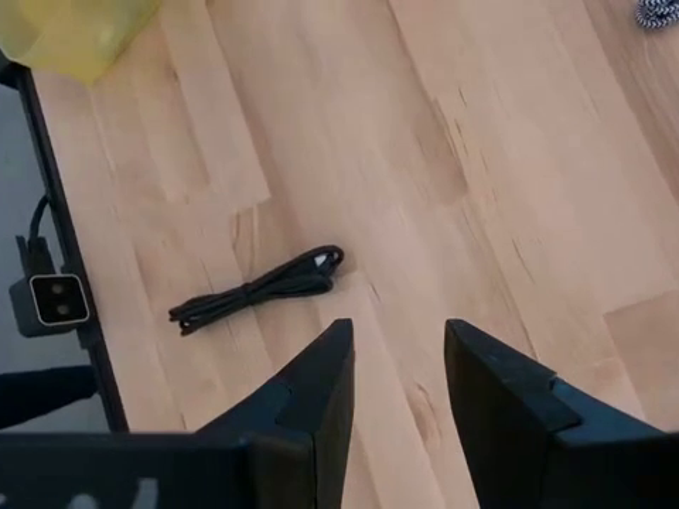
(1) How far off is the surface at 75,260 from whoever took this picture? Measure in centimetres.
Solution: 42.5
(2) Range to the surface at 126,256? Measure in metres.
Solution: 0.407
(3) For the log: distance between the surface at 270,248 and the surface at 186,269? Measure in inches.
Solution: 3.1
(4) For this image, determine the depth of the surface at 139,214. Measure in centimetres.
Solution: 40.5
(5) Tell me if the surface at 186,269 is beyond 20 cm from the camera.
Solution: Yes
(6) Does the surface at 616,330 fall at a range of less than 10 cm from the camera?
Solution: No
